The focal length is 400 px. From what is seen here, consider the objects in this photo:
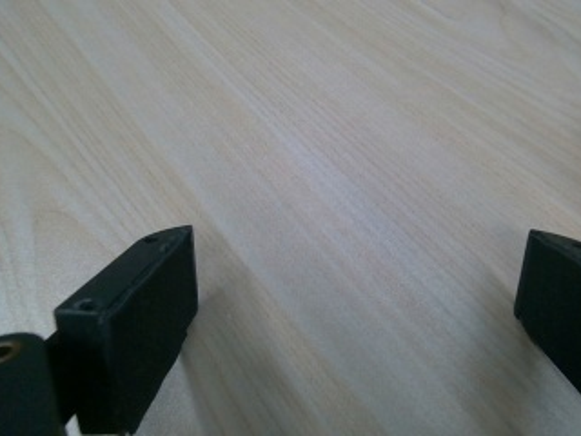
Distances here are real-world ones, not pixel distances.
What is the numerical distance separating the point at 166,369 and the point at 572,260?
79mm

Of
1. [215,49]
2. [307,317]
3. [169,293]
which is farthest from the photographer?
[215,49]

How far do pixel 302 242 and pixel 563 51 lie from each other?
0.414 ft

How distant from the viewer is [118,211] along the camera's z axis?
4.59 inches

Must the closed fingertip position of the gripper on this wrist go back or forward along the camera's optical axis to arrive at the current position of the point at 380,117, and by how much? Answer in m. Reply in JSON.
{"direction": "forward", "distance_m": 0.018}

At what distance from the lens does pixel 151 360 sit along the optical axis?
72 mm

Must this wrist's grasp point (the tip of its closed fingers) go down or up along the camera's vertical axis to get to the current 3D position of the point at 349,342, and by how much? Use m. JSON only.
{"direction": "down", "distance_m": 0.022}

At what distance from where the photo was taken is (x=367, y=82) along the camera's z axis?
0.452 feet

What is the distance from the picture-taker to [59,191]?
121 millimetres

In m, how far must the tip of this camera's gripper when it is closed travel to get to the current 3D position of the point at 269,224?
0.023

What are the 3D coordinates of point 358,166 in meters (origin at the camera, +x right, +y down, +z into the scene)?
(0.021, -0.016, 0.121)

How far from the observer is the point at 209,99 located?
0.137 m

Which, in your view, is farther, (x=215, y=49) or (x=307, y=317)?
(x=215, y=49)

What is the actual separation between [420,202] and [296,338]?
53 millimetres

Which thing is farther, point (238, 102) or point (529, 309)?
point (238, 102)

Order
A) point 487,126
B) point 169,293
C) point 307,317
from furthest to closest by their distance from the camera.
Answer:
1. point 487,126
2. point 307,317
3. point 169,293

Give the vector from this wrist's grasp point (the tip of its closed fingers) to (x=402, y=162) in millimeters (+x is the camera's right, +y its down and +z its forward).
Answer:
(18, -26, 9)

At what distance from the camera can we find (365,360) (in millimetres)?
93

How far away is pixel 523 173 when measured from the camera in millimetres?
116

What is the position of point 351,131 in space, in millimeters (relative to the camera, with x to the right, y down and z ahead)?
(20, -28, 127)

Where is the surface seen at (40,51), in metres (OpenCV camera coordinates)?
(-0.092, -0.062, 0.152)

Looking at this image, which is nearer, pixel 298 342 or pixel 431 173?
pixel 298 342

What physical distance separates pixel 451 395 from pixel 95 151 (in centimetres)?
12.3

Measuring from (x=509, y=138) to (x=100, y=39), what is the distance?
15.3 centimetres

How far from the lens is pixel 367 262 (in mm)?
105

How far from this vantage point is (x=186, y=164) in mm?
124

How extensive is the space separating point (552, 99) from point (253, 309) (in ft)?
0.404
